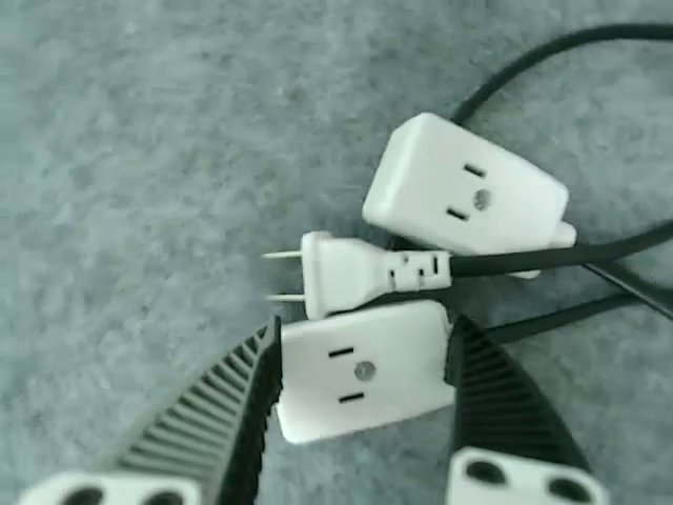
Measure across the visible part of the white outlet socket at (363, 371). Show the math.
Actual size ≈ 3.0 cm
Edge pixels: (353, 314), (374, 426)
Apparent size = √((374 - 353)² + (426 - 314)²) = 114 px
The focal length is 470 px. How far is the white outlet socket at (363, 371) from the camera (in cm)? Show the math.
Depth = focal length · actual size / apparent size = 470 · 3.0 / 114 = 12.4 cm
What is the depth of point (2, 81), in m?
0.152
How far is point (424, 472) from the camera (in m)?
0.141
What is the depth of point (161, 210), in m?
0.148
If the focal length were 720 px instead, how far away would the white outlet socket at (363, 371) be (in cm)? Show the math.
Depth = focal length · actual size / apparent size = 720 · 3.0 / 114 = 18.9 cm
